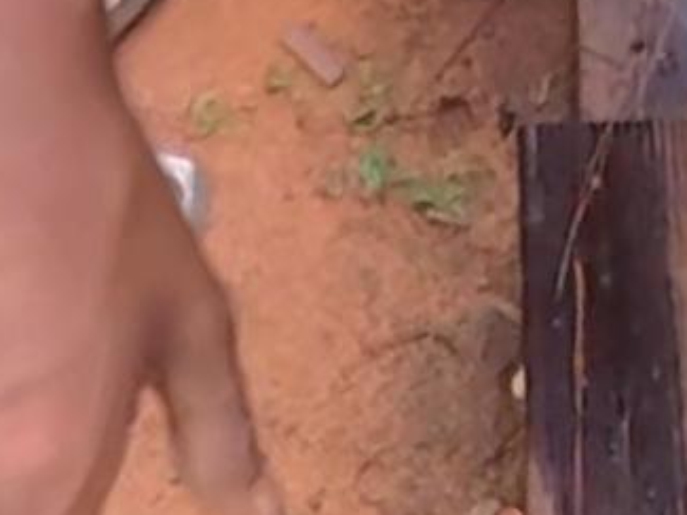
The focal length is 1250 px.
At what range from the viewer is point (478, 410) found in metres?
0.568

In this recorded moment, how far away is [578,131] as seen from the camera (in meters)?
0.557

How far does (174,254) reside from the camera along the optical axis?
27.6cm

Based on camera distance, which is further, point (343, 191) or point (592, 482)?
point (343, 191)

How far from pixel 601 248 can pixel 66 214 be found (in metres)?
0.324

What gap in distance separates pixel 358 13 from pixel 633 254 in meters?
0.202

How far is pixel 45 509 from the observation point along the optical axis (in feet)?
0.844

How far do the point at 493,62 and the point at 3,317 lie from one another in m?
0.424

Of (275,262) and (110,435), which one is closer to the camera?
(110,435)

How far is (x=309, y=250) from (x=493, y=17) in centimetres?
15.6

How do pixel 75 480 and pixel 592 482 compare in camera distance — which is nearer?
pixel 75 480

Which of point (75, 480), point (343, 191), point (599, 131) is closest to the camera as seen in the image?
point (75, 480)

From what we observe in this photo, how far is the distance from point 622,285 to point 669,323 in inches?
1.02

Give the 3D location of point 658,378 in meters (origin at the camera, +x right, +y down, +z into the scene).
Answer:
(0.132, 0.051, 0.513)

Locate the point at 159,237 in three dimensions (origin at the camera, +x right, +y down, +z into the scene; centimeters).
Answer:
(-3.9, -0.4, 27.2)

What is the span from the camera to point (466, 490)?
0.555 m

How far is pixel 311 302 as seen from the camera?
597 mm

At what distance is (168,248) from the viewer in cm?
27.4

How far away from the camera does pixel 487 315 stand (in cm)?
58.3

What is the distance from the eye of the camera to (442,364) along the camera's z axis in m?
0.575

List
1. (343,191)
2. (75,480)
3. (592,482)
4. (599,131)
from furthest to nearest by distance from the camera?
1. (343,191)
2. (599,131)
3. (592,482)
4. (75,480)

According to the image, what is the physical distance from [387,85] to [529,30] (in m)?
0.078

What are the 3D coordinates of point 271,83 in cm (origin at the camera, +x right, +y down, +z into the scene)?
(-3.5, -8.7, 64.3)
